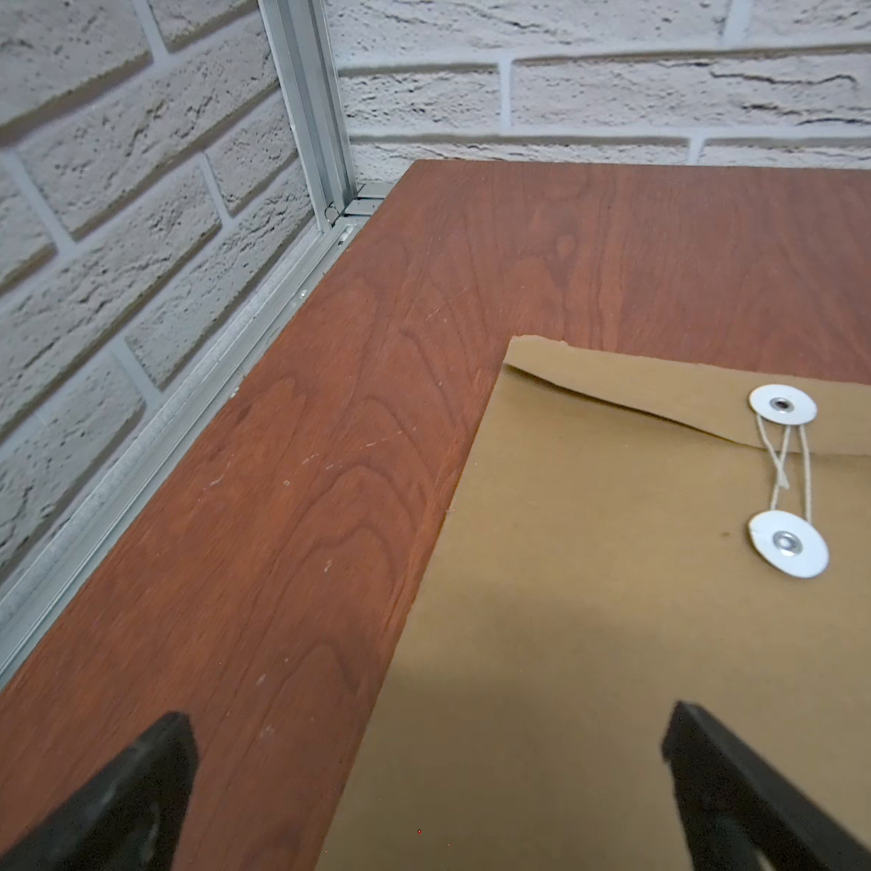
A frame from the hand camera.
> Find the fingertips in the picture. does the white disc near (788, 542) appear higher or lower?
higher
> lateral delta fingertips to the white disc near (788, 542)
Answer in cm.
12.2 cm right
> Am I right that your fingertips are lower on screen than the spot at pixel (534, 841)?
no
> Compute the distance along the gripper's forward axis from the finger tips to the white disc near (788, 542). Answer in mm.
75 mm
